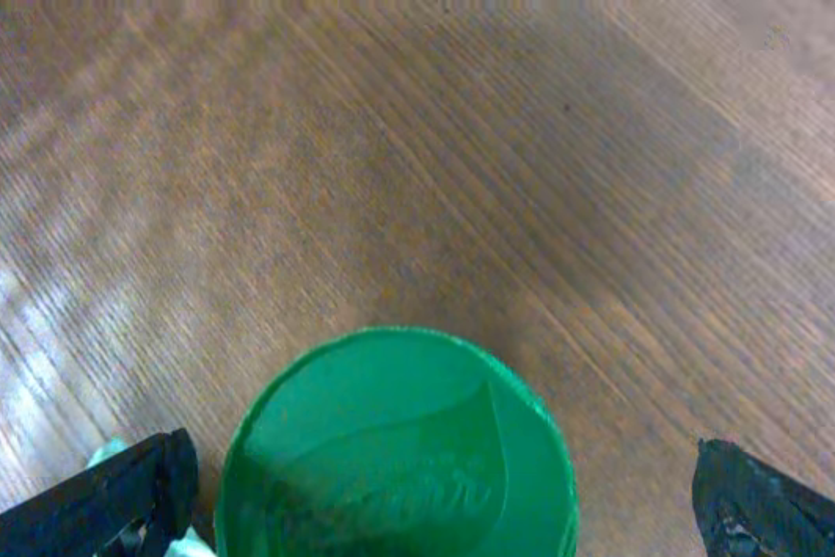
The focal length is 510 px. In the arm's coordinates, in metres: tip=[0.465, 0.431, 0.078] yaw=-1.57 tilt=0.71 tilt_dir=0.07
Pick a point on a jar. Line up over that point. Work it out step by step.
Jar: pixel (399, 447)
Going straight down, the gripper lands at: (432, 467)
Error right in the picture ≈ -0.006 m
Error up in the picture ≈ 0.004 m
Picture right, in the arm's axes = (cos(yaw), sin(yaw)) = (cos(-1.57), sin(-1.57)) = (0.001, -1.000)
Picture up, in the arm's axes = (-sin(yaw), cos(yaw)) = (1.000, 0.001)
Move = error right × picture right + error up × picture up = -0.006 × (0.001, -1.000) + 0.004 × (1.000, 0.001) = (0.004, 0.006) m
Goal = tip + move = (0.465, 0.431) + (0.004, 0.006) = (0.469, 0.437) m
Length of the move = √(0.004² + 0.006²) = 0.007 m
Lined up before the move (within 0.02 m)? 0.007 < 0.02, so yes
